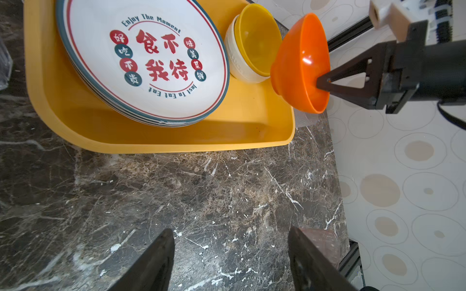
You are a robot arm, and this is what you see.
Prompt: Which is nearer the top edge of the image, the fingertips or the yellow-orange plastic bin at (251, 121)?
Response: the yellow-orange plastic bin at (251, 121)

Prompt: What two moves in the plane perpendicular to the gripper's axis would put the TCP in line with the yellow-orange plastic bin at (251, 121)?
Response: 1.9 inches right and 1.1 inches down

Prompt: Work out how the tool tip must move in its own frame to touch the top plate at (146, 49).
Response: 4.2 inches left, 3.9 inches up and 7.3 inches forward

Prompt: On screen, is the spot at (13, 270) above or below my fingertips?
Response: below

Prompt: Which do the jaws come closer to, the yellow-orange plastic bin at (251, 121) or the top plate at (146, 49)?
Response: top plate

